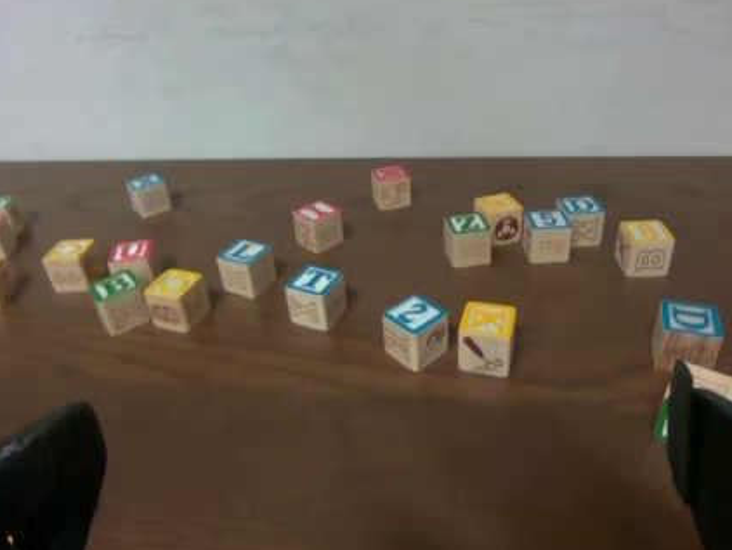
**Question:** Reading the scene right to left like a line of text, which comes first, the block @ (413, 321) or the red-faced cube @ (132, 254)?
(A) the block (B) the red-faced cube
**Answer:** (A)

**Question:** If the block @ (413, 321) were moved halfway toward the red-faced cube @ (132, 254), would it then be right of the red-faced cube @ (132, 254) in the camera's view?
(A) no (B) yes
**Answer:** (B)

